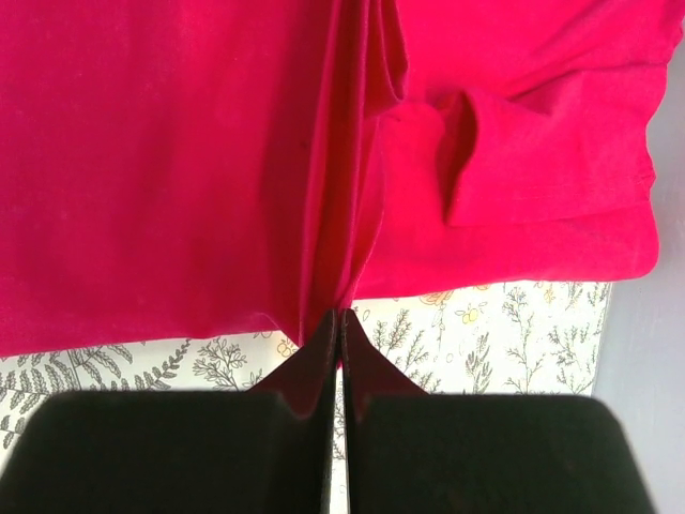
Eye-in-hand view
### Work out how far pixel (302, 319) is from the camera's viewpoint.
roughly 15.8 cm

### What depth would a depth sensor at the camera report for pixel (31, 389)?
roughly 17.2 cm

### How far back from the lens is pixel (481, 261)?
roughly 23.9 cm

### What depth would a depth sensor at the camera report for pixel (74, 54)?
roughly 13.9 cm

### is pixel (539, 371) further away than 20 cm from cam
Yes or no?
yes

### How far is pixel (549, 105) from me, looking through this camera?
roughly 23.7 cm

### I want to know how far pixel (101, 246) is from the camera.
roughly 15.5 cm

